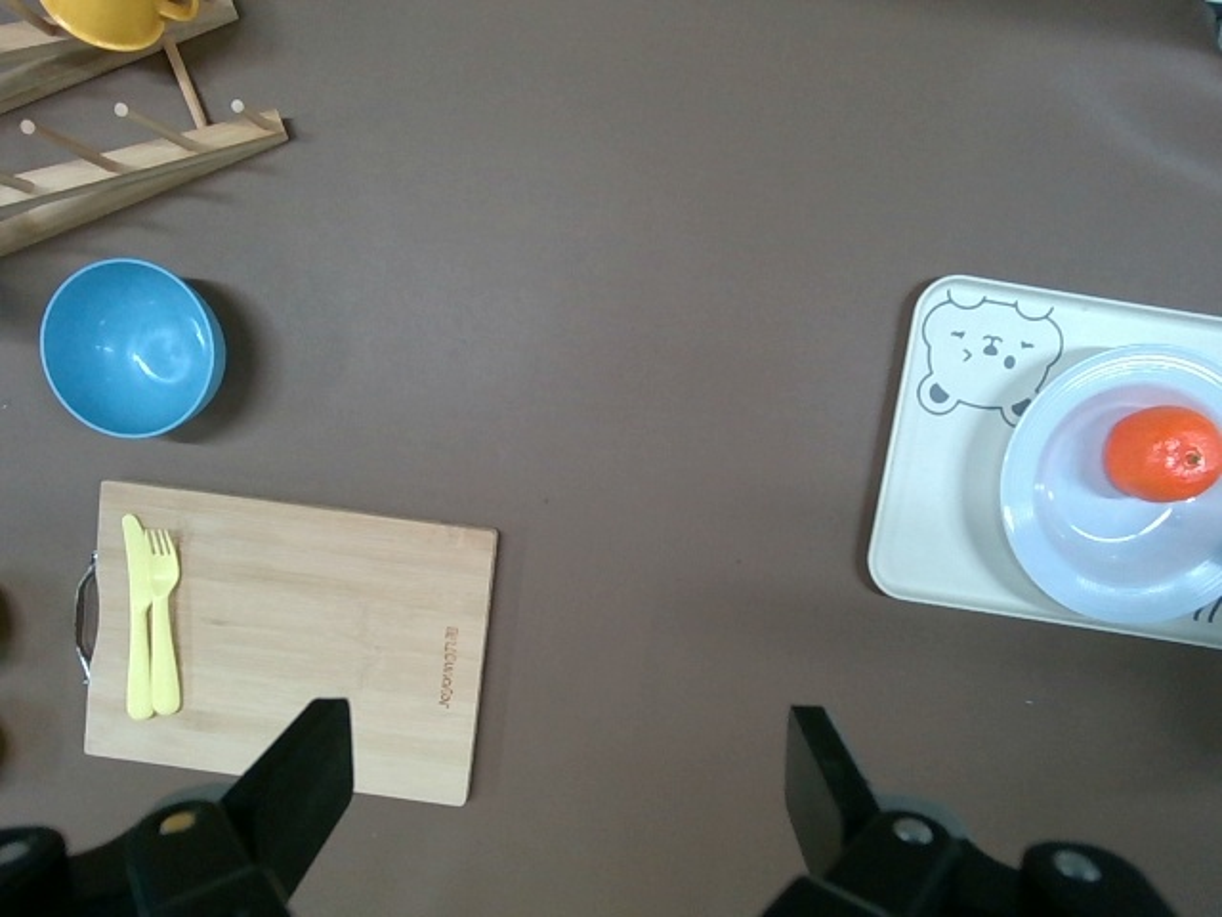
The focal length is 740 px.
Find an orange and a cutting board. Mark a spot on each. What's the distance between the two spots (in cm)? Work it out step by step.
Orange: at (1165, 449), depth ≈ 54.2 cm
Cutting board: at (302, 602), depth ≈ 61.1 cm
Gap in the image plane ≈ 67.8 cm
Depth gap = 61.1 − 54.2 = 6.9 cm
Straight-line distance = √(gap in the image plane² + depth gap²) = √(67.8² + 6.9²) = 68.2 cm
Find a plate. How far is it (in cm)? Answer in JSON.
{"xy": [1121, 558], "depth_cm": 60.3}
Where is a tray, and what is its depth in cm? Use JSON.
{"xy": [940, 549], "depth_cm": 60.8}
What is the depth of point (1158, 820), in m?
0.625
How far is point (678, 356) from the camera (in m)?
0.603
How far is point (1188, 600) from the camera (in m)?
0.602
